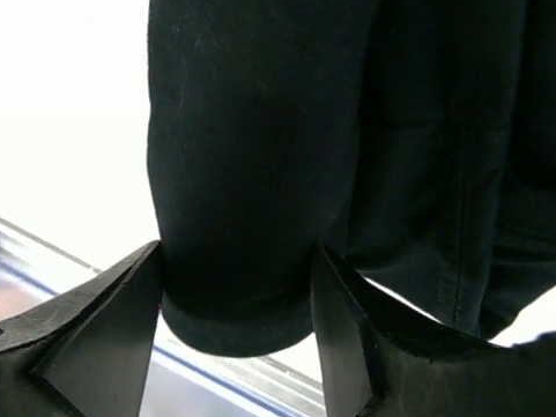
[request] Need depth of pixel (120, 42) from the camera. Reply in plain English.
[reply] That's 16.7 cm.
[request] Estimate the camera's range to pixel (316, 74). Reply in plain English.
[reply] I'd estimate 10.5 cm.
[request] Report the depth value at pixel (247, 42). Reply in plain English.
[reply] 9.8 cm, roughly.
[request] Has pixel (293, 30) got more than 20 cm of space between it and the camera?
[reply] No.
